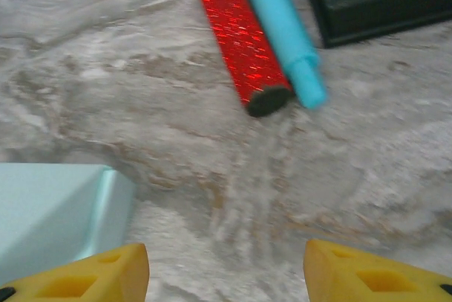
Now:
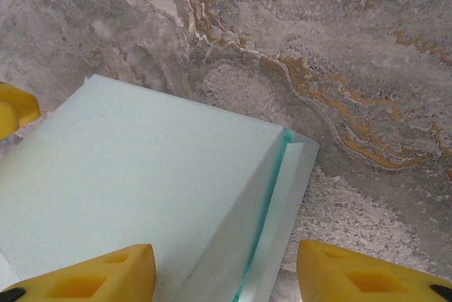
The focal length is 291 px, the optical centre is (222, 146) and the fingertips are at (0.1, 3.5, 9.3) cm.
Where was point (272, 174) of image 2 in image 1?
[96, 192]
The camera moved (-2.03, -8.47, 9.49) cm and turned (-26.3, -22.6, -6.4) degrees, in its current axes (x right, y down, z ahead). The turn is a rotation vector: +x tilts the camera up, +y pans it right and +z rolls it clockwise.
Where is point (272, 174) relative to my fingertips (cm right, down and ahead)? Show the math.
Same point in image 1: (96, 192)
Lens distortion: small
Corrected for the turn = (96, 192) rotated by (26.3, 22.6, 6.4) degrees = (220, 48)
Shift in y = 48 - 174 = -126 px
Pixels from centre = 48 - 146 = -98 px
Depth = (focal length * move down - pixels from centre * move ahead) / shift = (291 * (-8.47) - (-98) * 9.49) / (-126) = (-2464.77 - (-930.02)) / (-126) = -1534.75 / (-126) = 12.2 cm
Right of the camera = (x - centre x) * depth / focal length = (272 - 222) * 12.2 / 291 = 2.1 cm
Down from the camera = (y - centre y) * depth / focal length = (174 - 146) * 12.2 / 291 = 1.2 cm
From the fingertips = (right, down, depth) - fingertips = (2.1, 1.2, 12.2) - (0.1, 3.5, 9.3) = (2.0, -2.3, 2.9) cm
Between the fingers? no
